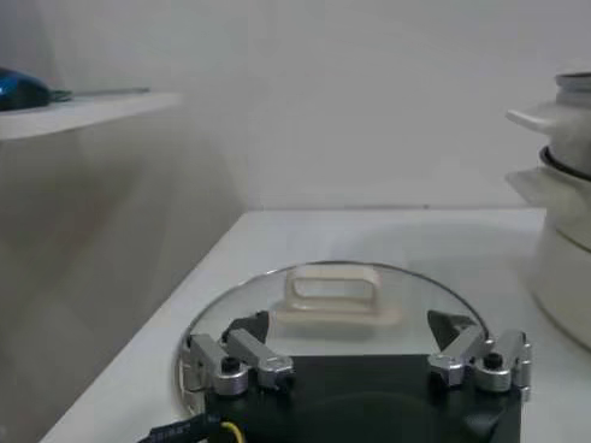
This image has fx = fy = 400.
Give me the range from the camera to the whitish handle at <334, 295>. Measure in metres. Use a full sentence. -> The estimated depth of the whitish handle at <334, 295> from the camera is 0.352 metres.
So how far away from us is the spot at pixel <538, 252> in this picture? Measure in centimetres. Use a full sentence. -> In this image, the depth of the spot at pixel <538, 252> is roughly 37.7 centimetres.
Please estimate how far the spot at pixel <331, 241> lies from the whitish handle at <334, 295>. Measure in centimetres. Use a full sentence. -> The real-world distance between the spot at pixel <331, 241> and the whitish handle at <334, 295> is approximately 23.5 centimetres.
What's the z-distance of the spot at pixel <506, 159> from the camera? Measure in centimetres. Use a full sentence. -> Looking through the camera, the spot at pixel <506, 159> is about 62.8 centimetres away.
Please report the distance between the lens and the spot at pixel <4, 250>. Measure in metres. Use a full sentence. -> The distance from the camera to the spot at pixel <4, 250> is 0.853 metres.
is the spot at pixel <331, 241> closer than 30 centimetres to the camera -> nope
